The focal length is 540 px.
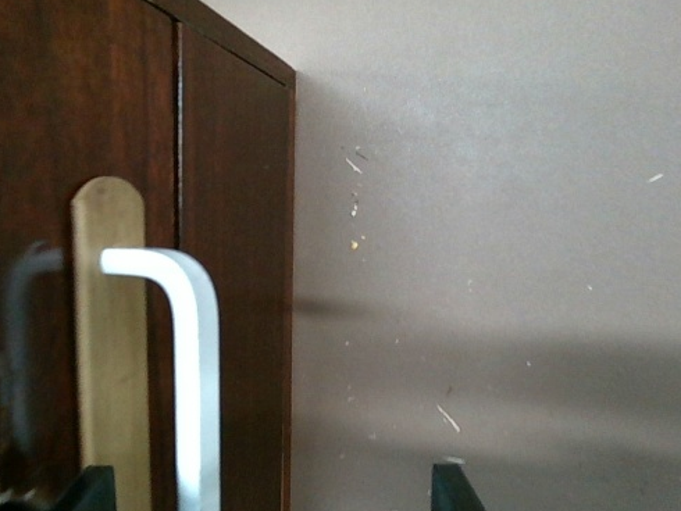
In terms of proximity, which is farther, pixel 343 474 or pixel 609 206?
pixel 343 474

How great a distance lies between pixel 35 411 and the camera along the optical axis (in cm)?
12.8

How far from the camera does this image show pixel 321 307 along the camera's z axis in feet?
0.992

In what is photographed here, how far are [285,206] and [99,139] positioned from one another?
0.486 feet

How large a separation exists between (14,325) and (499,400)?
0.752 feet

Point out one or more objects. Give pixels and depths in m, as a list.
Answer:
- white handle (198,415): 0.143 m

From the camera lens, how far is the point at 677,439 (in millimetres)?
255

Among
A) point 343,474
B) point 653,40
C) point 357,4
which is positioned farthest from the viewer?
point 343,474

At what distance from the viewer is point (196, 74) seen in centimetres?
19.5

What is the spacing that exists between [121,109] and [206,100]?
0.051m

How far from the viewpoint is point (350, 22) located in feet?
0.939

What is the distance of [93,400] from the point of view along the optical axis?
0.474ft

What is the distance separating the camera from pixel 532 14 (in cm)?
26.1

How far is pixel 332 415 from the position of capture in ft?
1.000

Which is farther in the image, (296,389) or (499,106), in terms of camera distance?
(296,389)

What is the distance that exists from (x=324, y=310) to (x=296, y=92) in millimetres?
121

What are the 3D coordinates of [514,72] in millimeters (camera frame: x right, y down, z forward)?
(82, -87, 265)

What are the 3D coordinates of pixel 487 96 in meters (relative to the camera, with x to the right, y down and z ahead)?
(0.071, -0.077, 0.270)
